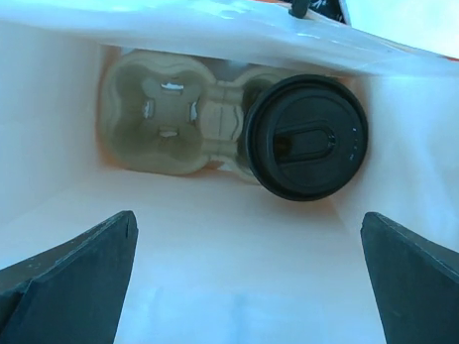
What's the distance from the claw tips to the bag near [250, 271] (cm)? 7.1 cm
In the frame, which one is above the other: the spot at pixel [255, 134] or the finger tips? the spot at pixel [255, 134]
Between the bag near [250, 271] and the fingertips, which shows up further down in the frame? the bag near [250, 271]
